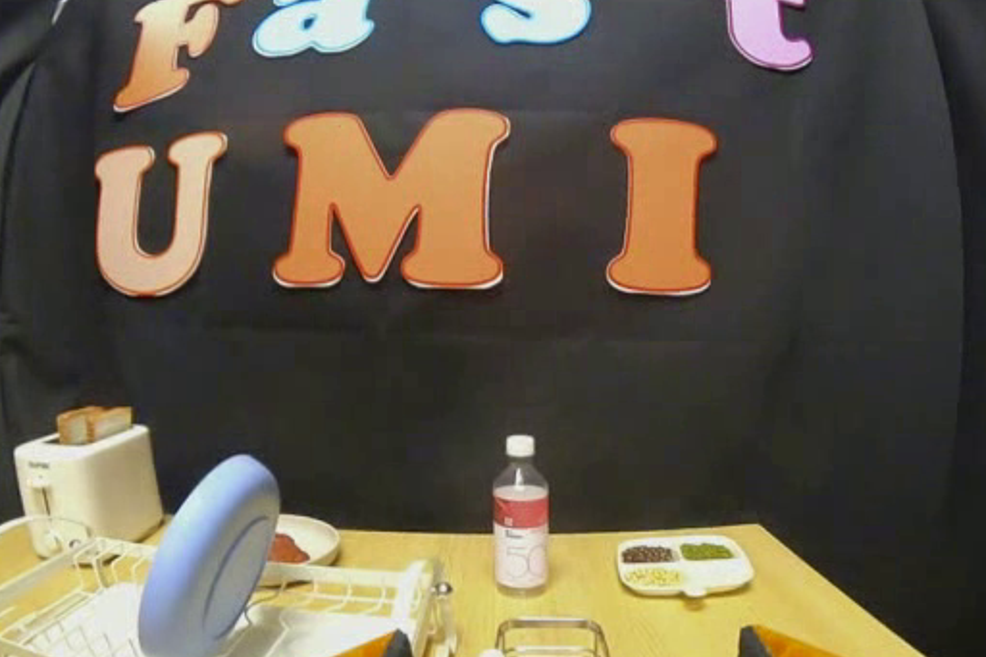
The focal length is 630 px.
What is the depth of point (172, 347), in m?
0.871
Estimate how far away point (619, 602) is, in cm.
62.1
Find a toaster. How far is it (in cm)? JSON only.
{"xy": [87, 478], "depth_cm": 56.6}
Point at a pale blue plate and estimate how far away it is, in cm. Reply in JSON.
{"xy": [208, 559], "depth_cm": 34.0}
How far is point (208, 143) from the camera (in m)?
0.836
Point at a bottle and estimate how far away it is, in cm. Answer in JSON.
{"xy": [518, 515], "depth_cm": 62.3}
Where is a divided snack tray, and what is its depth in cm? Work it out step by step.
Position in the image: (684, 563)
Edge pixels: (617, 566), (750, 566)
Size in pixels = 750 - 617 = 133 px
Physical size: about 15.1 cm
Depth = focal length * physical size / size in pixels = 630 * 15.1 / 133 = 71.5 cm
